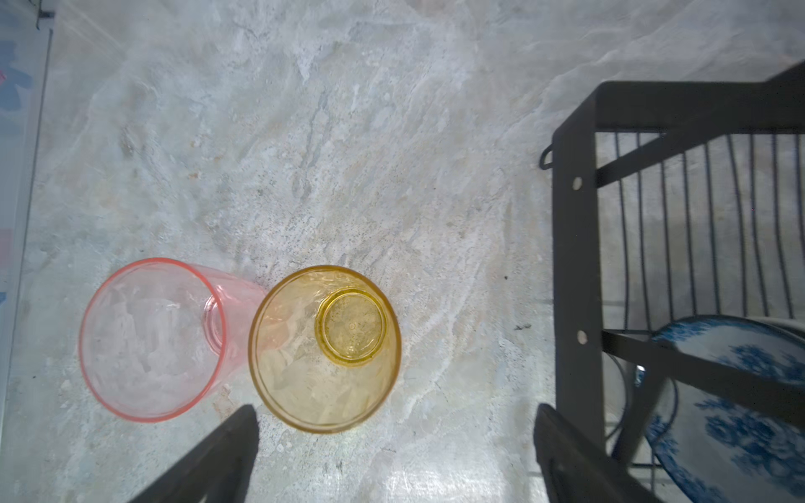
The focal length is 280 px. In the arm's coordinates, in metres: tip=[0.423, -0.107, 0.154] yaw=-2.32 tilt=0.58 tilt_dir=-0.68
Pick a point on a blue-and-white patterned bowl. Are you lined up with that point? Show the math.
Blue-and-white patterned bowl: at (719, 439)
Going straight down, the gripper lands at: (397, 373)
Gap right in the picture ≈ 0.223 m
Gap up in the picture ≈ -0.055 m
Picture right, in the arm's axes = (cos(yaw), sin(yaw)) = (cos(-2.32), sin(-2.32)) = (-0.681, -0.732)
Picture up, in the arm's axes = (-sin(yaw), cos(yaw)) = (0.732, -0.681)
Move = gap right · picture right + gap up · picture up = 0.223 · (-0.681, -0.732) + (-0.055) · (0.732, -0.681) = (-0.192, -0.126) m
Target = tip + move = (0.423, -0.107) + (-0.192, -0.126) = (0.231, -0.233) m
Distance to move = √((-0.192)² + (-0.126)²) = 0.230 m
Lined up (within 0.02 m)? 0.230 ≥ 0.02, so no
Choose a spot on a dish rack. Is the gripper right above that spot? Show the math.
Dish rack: at (644, 196)
Going straight down, the gripper lands at: (397, 373)
Gap right in the picture ≈ 0.212 m
Gap up in the picture ≈ 0.118 m
Picture right, in the arm's axes = (cos(yaw), sin(yaw)) = (cos(-2.32), sin(-2.32)) = (-0.681, -0.732)
Picture up, in the arm's axes = (-sin(yaw), cos(yaw)) = (0.732, -0.681)
Move = gap right · picture right + gap up · picture up = 0.212 · (-0.681, -0.732) + 0.118 · (0.732, -0.681) = (-0.058, -0.236) m
Target = tip + move = (0.423, -0.107) + (-0.058, -0.236) = (0.365, -0.343) m
Distance to move = √((-0.058)² + (-0.236)²) = 0.243 m
Lined up (within 0.02 m)? 0.243 ≥ 0.02, so no
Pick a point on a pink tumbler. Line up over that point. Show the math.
Pink tumbler: at (174, 362)
Going straight down, the gripper lands at: (397, 373)
Gap right in the picture ≈ -0.192 m
Gap up in the picture ≈ -0.014 m (measured parallel to the ground, though from here the point appears above the landing spot)
Picture right, in the arm's axes = (cos(yaw), sin(yaw)) = (cos(-2.32), sin(-2.32)) = (-0.681, -0.732)
Picture up, in the arm's axes = (-sin(yaw), cos(yaw)) = (0.732, -0.681)
Move = gap right · picture right + gap up · picture up = -0.192 · (-0.681, -0.732) + (-0.014) · (0.732, -0.681) = (0.121, 0.150) m
Target = tip + move = (0.423, -0.107) + (0.121, 0.150) = (0.544, 0.043) m
Distance to move = √(0.121² + 0.150²) = 0.193 m
Lined up before moving (within 0.02 m)? 0.193 ≥ 0.02, so no
